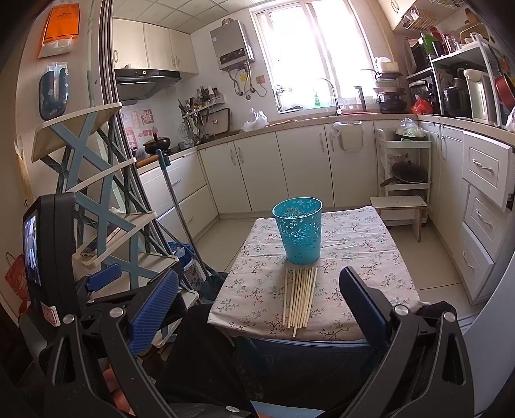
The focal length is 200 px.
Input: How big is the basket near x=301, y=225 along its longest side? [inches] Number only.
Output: 7.6
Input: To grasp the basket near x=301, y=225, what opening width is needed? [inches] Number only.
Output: 4.3
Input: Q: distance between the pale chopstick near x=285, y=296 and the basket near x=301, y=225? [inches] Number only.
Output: 7.0
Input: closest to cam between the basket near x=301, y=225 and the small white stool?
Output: basket
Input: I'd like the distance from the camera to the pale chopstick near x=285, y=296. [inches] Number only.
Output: 17.5
